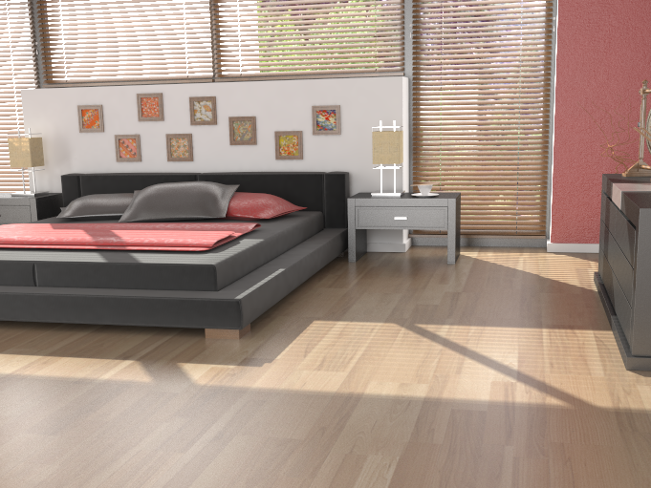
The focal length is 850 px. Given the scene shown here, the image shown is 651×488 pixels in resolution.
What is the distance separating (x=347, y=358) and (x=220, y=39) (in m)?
3.65

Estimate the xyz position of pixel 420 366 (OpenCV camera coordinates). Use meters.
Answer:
(0.37, 0.47, 3.27)

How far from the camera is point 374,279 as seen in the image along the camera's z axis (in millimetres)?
5010

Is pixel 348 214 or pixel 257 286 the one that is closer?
pixel 257 286

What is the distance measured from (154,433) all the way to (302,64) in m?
4.06

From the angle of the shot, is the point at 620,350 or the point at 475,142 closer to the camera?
the point at 620,350

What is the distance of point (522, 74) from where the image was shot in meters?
5.88

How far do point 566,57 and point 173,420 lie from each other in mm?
3981

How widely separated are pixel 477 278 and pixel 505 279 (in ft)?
0.52

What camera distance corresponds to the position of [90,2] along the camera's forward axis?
6.58 m

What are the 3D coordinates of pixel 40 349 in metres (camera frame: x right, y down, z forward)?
(-1.23, 0.45, 3.64)

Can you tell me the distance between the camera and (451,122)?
6039 mm

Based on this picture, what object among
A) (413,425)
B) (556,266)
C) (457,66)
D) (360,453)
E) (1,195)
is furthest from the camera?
(1,195)

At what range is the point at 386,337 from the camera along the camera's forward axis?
3.70 m

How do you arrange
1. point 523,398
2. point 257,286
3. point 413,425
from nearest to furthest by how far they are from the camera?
point 413,425
point 523,398
point 257,286

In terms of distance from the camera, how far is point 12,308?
3.93 m

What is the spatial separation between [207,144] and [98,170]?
90 centimetres

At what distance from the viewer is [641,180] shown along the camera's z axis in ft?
14.0

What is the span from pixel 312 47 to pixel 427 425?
161 inches

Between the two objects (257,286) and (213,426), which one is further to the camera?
(257,286)

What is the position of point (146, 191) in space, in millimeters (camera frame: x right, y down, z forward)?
(-1172, -343, 5575)

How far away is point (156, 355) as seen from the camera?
3496 mm

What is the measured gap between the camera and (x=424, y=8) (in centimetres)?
601
